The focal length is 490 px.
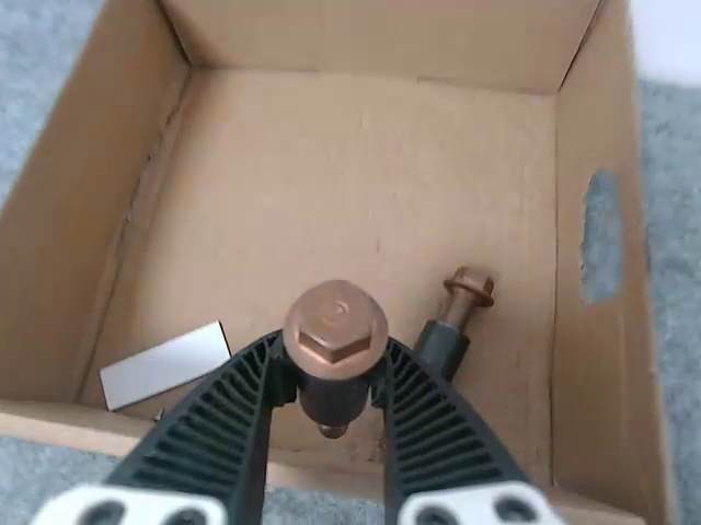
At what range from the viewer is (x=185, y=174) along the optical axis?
0.767ft

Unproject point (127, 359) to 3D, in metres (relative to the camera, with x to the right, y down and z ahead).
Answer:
(-0.095, 0.039, 0.202)

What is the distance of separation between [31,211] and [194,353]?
78 millimetres

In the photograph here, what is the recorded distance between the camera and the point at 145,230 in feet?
0.733

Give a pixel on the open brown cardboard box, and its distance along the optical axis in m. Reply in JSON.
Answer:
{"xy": [598, 131], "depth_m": 0.185}

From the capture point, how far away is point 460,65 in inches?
8.97

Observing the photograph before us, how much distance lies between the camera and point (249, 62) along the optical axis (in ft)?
0.797

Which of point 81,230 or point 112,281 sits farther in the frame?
point 112,281

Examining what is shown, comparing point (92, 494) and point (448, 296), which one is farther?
point (448, 296)

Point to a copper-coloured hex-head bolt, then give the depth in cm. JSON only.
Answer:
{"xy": [334, 323], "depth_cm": 10.9}

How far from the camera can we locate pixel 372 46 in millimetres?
223

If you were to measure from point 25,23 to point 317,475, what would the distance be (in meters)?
0.304

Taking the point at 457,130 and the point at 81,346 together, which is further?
the point at 457,130

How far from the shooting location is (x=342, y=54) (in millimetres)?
230

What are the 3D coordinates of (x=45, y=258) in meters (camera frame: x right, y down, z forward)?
(-0.110, -0.001, 0.173)

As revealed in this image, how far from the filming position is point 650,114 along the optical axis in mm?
241

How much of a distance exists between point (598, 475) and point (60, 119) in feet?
0.716

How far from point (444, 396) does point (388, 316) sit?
10.1 centimetres

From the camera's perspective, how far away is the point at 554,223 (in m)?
0.215
